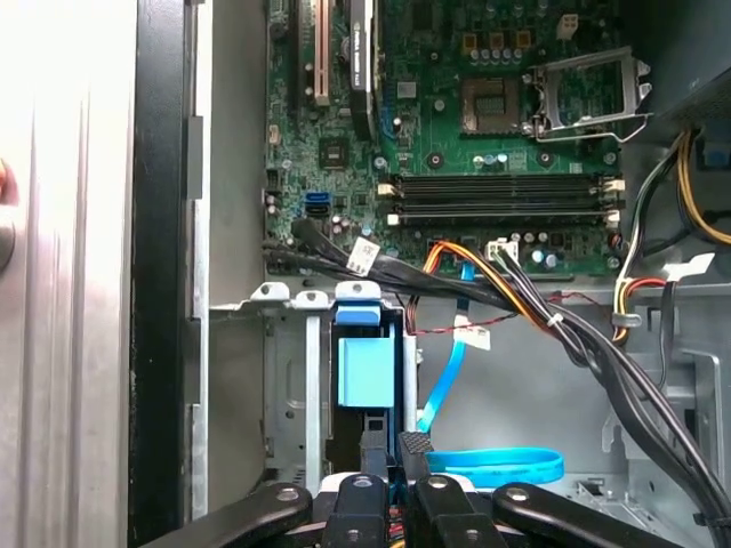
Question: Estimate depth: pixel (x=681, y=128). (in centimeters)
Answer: 29.0 cm

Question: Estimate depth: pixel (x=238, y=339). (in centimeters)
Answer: 27.7 cm

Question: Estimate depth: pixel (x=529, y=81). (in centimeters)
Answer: 31.0 cm

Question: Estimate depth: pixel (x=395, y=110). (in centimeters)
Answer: 31.9 cm

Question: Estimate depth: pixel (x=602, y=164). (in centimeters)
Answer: 30.6 cm

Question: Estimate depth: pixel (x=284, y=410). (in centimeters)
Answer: 32.9 cm

